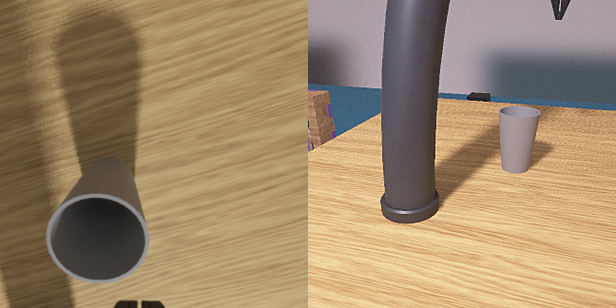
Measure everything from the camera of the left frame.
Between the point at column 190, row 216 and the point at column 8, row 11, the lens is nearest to the point at column 8, row 11.
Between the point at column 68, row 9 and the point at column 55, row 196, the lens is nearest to the point at column 68, row 9.
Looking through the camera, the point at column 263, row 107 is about 34.5 centimeters away.
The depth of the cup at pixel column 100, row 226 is 32.7 centimeters.
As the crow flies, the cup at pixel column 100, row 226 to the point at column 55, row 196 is 6.9 centimeters.
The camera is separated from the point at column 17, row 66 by 32.0 centimeters.
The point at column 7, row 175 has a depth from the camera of 35.3 centimeters.
